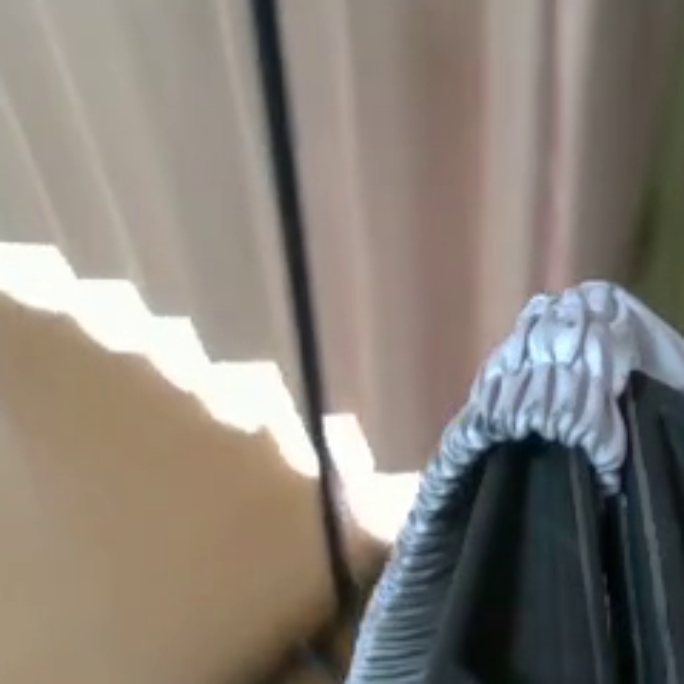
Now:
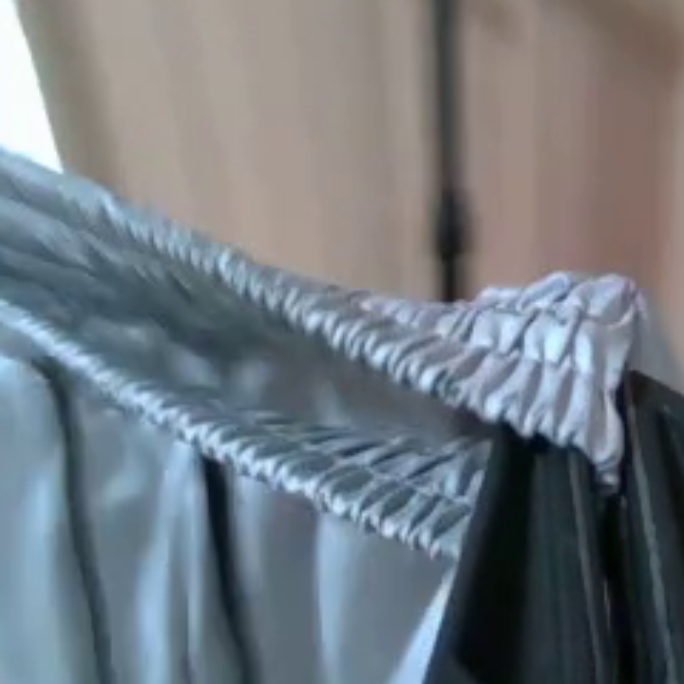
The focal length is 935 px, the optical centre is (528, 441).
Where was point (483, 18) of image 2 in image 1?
out of view
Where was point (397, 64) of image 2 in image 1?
out of view
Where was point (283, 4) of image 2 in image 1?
out of view
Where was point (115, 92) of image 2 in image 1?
out of view
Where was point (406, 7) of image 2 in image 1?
out of view
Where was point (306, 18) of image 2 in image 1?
out of view
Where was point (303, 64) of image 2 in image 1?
out of view
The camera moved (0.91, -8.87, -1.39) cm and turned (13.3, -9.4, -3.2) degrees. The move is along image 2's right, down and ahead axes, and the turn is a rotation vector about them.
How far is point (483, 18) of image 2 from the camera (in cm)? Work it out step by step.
Same point in image 1: out of view, so can't triangulate
Depth ≈ 75.8 cm
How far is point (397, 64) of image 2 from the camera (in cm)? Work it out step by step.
Same point in image 1: out of view, so can't triangulate
Depth ≈ 79.8 cm
